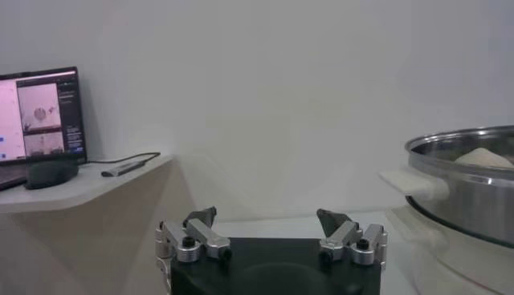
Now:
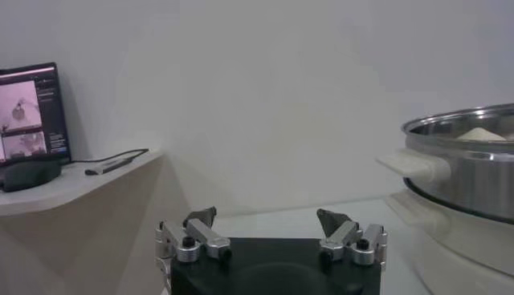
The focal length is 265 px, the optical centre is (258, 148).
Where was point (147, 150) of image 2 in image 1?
[158, 154]
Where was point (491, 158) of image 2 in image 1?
[489, 182]
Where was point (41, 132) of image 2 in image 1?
[60, 132]
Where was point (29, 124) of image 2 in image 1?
[49, 124]
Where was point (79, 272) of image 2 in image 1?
[89, 267]
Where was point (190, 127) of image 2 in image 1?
[201, 132]
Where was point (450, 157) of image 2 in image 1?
[450, 179]
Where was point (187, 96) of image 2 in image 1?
[199, 103]
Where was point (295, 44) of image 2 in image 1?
[305, 57]
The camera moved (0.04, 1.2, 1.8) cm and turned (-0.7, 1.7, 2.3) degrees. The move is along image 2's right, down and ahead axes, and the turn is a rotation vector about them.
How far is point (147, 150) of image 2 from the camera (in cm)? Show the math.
Match in image 1: (158, 154)
Lens distortion: small
Without the rotation = (158, 154) rotated by (0.7, -1.7, -2.3) degrees = (149, 155)
Parallax in y = 155 - 150 = 5 px, too small to triangulate
Estimated depth: about 63.8 cm
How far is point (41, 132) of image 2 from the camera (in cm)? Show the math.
Match in image 1: (60, 132)
Lens distortion: small
Without the rotation = (60, 132) rotated by (0.7, -1.7, -2.3) degrees = (47, 137)
Parallax in x = 47 - 41 = 6 px, too small to triangulate
Estimated depth: about 67.9 cm
